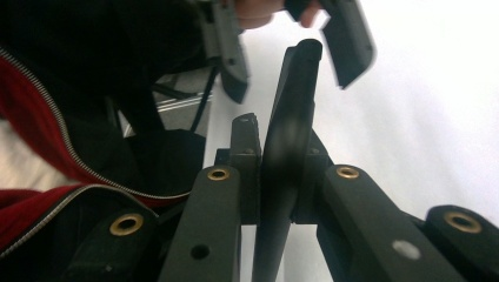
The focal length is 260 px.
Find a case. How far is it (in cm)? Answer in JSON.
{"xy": [285, 176], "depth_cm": 7.6}
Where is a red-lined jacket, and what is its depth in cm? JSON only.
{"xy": [47, 125], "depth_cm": 24.5}
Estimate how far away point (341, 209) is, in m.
0.062
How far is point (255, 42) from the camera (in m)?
0.422
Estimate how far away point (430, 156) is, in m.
0.234
